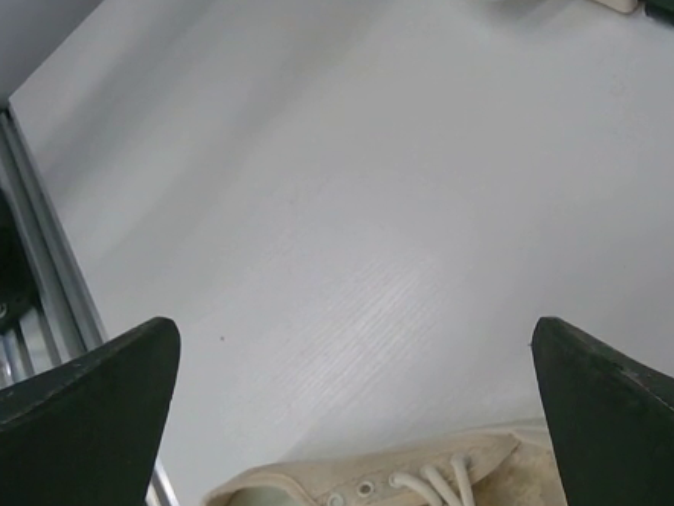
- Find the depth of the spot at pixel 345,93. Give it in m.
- About 0.495 m.
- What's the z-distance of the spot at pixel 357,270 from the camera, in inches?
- 16.6 in from the camera.
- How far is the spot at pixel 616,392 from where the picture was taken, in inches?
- The depth is 3.9 in.
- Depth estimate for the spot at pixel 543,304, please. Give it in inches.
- Roughly 13.7 in from the viewpoint.
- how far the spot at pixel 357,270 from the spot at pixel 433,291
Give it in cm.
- Around 6.1 cm.
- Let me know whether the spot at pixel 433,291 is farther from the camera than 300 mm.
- yes
